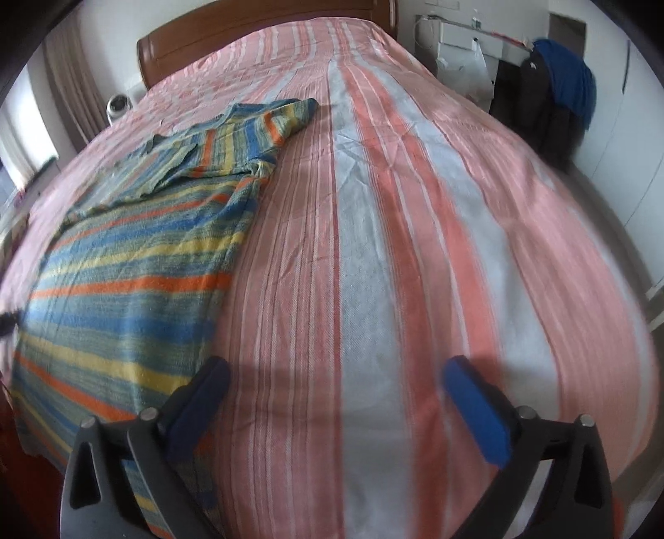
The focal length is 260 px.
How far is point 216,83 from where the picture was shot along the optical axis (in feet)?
1.999

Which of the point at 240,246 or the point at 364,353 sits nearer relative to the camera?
the point at 364,353

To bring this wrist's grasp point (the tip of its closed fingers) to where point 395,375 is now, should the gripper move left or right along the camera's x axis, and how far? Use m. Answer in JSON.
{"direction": "right", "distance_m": 0.024}

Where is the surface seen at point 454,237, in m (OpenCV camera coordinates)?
(0.072, -0.028, 0.143)

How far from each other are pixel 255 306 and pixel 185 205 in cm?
11.5

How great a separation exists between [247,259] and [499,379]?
0.148 meters

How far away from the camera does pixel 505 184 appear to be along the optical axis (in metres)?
0.161

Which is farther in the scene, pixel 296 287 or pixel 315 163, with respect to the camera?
pixel 315 163

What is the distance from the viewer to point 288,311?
0.408 feet

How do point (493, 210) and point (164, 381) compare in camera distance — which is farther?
point (493, 210)

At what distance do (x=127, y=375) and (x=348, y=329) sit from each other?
0.405ft

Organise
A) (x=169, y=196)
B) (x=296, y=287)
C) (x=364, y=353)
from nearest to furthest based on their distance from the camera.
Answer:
1. (x=364, y=353)
2. (x=296, y=287)
3. (x=169, y=196)

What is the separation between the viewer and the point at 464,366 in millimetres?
90

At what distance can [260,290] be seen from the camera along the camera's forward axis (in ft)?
0.433

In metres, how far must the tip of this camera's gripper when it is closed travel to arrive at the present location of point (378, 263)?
0.053

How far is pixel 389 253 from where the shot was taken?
140 mm

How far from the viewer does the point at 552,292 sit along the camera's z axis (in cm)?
10.8

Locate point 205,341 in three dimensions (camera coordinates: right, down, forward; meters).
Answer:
(-0.065, 0.029, 0.114)

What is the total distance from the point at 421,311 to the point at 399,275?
2.4 centimetres

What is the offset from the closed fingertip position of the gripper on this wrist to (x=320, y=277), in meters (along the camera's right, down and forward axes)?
(-0.009, -0.040, 0.005)

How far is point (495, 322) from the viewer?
0.357ft

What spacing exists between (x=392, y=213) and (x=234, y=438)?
0.507ft

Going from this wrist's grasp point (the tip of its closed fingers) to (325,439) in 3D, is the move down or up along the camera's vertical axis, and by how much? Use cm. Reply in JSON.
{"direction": "down", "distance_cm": 2.8}

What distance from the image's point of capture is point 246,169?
19.1 cm

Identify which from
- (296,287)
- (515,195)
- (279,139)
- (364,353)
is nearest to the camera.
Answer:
(364,353)

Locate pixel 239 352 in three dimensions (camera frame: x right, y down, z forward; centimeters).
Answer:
(-4.6, 3.3, 11.4)

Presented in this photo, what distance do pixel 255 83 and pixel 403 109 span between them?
0.471 m
